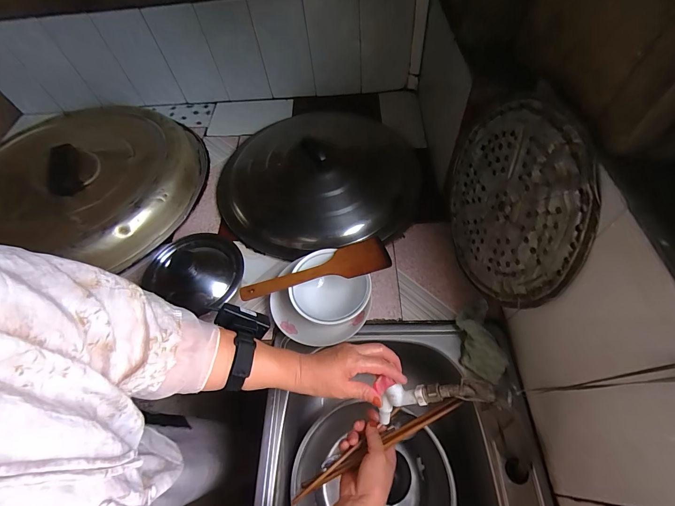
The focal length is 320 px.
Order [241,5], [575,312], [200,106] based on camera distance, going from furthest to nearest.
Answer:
[200,106] → [241,5] → [575,312]

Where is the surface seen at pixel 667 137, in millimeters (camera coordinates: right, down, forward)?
(336, -117, 321)

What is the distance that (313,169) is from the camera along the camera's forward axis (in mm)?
716

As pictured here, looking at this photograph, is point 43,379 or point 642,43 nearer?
point 43,379

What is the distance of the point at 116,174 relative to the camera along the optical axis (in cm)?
76.6

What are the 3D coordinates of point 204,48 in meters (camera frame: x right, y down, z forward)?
(-0.409, -0.628, 0.969)

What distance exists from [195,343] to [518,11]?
715 mm

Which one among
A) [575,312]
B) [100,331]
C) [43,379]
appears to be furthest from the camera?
[575,312]

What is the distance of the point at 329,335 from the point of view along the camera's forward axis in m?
0.576

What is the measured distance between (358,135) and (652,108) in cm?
62.3

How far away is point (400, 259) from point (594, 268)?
0.400 metres

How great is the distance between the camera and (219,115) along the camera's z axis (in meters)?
1.051

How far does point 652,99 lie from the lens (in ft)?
1.010

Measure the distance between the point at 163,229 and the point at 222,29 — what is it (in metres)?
0.619

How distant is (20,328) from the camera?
0.216m

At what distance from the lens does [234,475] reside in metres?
0.973

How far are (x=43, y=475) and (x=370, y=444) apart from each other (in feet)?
1.196

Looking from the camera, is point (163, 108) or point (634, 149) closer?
point (634, 149)

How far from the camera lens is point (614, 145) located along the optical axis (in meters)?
0.343

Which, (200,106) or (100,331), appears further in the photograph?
(200,106)

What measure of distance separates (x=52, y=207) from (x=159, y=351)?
658 mm

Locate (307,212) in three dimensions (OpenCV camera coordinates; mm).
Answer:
(-64, -86, 667)

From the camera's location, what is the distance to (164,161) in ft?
2.643
